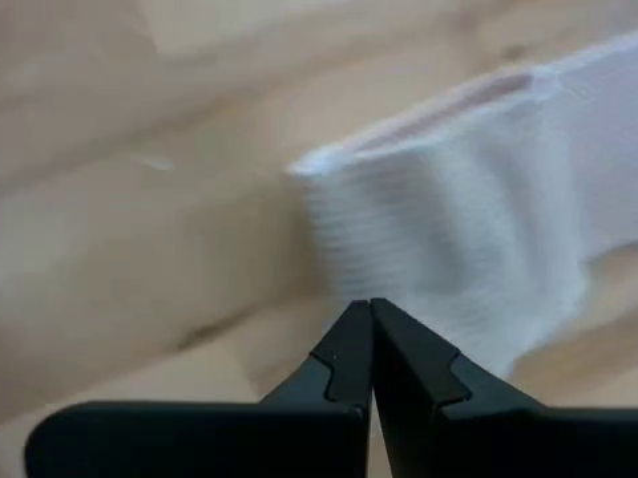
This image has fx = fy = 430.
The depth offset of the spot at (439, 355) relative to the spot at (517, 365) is -9.7 centimeters.
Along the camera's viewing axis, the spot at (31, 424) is 13.4 centimeters out.
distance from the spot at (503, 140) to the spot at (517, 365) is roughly 9.2 centimeters
